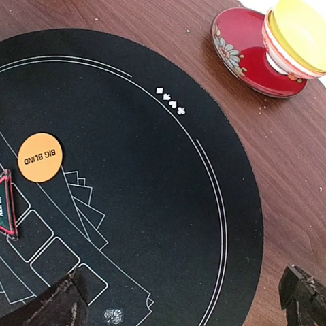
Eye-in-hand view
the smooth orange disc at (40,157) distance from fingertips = 0.18 meters.
